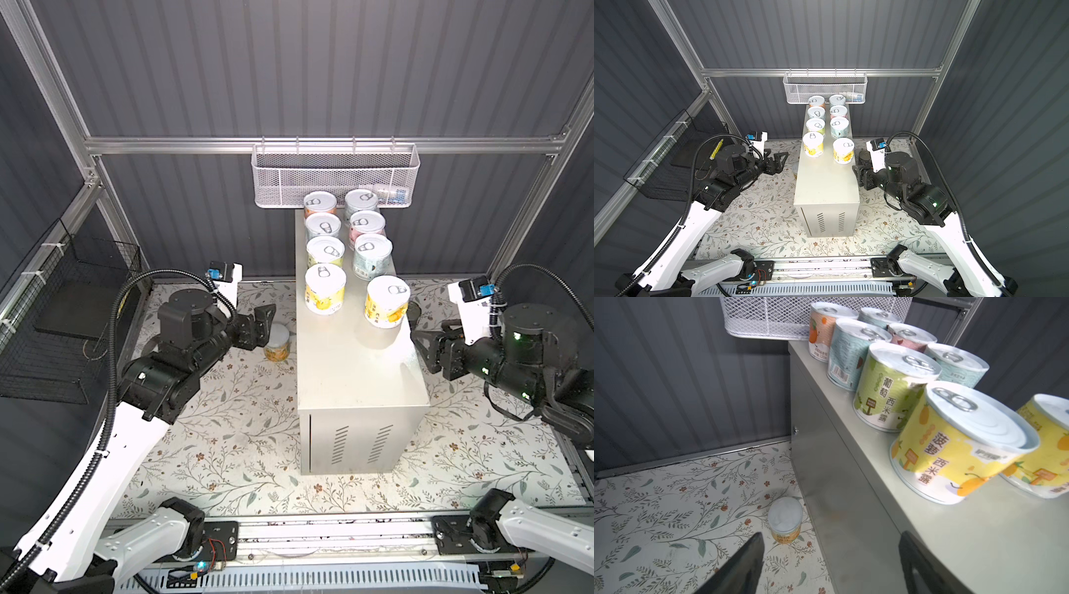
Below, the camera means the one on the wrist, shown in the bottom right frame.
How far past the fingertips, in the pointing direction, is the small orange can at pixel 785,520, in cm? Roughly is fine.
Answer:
about 20 centimetres
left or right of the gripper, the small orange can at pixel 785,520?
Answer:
left
